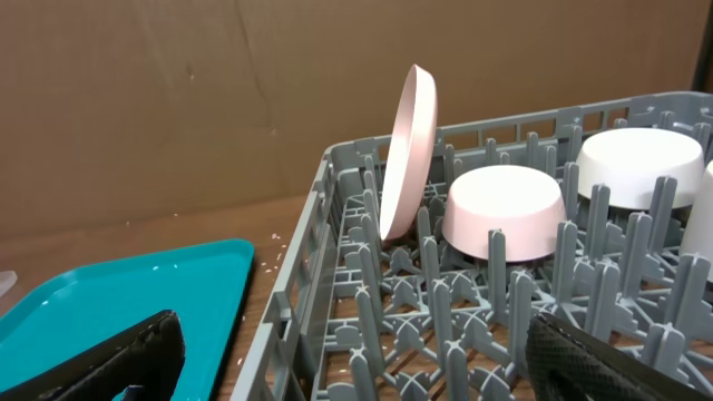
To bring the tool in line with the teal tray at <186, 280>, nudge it left.
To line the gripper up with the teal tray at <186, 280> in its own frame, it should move 21.3 centimeters to the left and 21.1 centimeters down.
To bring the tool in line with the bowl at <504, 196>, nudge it right.
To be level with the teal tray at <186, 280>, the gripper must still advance 29.8 centimeters.
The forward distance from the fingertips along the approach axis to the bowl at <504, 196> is 22.1 centimeters.
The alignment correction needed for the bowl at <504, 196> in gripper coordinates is 13.2 centimeters to the right and 6.0 centimeters down.
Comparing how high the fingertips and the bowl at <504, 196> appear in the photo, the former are lower.
